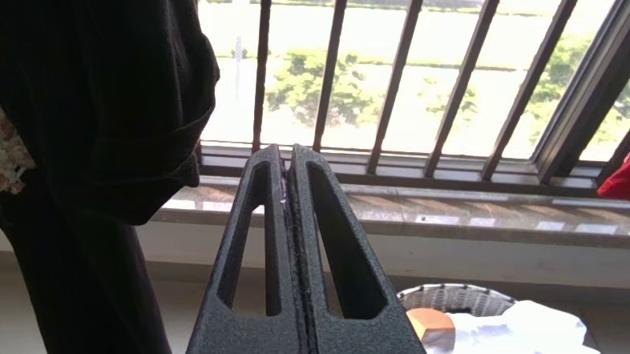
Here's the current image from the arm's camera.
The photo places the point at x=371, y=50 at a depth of 107 cm.
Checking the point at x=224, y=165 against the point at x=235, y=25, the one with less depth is the point at x=235, y=25.
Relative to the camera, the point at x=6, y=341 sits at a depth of 116 cm.
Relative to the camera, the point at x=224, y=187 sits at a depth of 122 cm.
